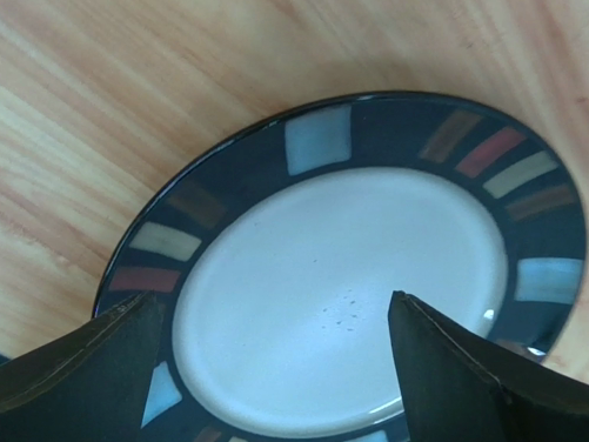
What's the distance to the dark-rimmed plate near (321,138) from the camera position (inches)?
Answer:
6.9 inches.
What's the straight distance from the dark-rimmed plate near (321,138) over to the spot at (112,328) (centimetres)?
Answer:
9.9 centimetres.
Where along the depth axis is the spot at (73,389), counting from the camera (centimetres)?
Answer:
8.4 centimetres.
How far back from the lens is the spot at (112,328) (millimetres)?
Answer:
107 millimetres.
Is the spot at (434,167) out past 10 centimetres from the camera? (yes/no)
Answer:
Yes.
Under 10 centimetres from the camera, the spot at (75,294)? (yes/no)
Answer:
No.
